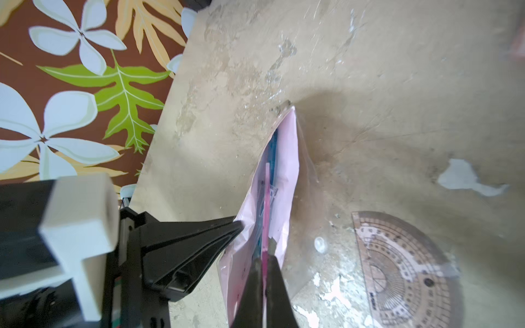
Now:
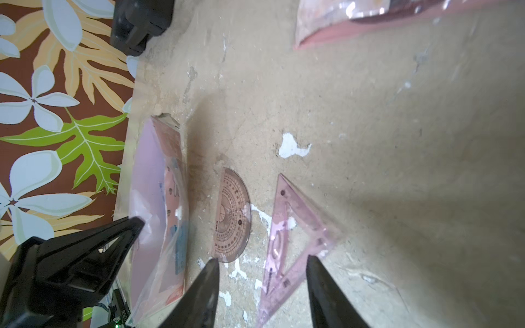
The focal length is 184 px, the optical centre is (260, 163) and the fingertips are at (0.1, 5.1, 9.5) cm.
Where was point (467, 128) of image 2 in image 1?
out of view
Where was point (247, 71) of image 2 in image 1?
[392, 66]
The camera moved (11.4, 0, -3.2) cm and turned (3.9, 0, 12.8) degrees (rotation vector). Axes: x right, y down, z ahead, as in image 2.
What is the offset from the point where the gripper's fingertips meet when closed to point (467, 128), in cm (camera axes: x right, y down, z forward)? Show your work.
Same point in image 1: out of view, so can't triangulate
Estimated depth ≈ 9.2 cm
Right of the camera ≈ 10.3 cm
Down from the camera ≈ -1.6 cm
Offset = (right, down, depth) - fingertips = (10.3, -1.6, 9.2) - (0.1, 5.1, 9.5) = (10.2, -6.7, -0.3) cm
Between the fingers? no
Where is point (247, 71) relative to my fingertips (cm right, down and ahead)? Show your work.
Same point in image 1: (392, 66)
Lens distortion: small
Without the rotation = (392, 66) rotated by (-3.9, 0, -12.8) degrees = (365, 56)
Shift in x = 365 - 247 = 118 px
Pixels from centre = 365 - 260 = 105 px
Depth = (focal length × move right - pixels from centre × move ahead) / shift = (184 × 11.4 - 105 × (-3.2)) / 118 = (2097.6 - (-336)) / 118 = 2433.6 / 118 = 20.6 cm
Right of the camera ≈ -1.5 cm
Down from the camera ≈ -9.6 cm
Offset = (right, down, depth) - fingertips = (-1.5, -9.6, 20.6) - (0.1, 5.1, 9.5) = (-1.6, -14.7, 11.1) cm
Between the fingers? no
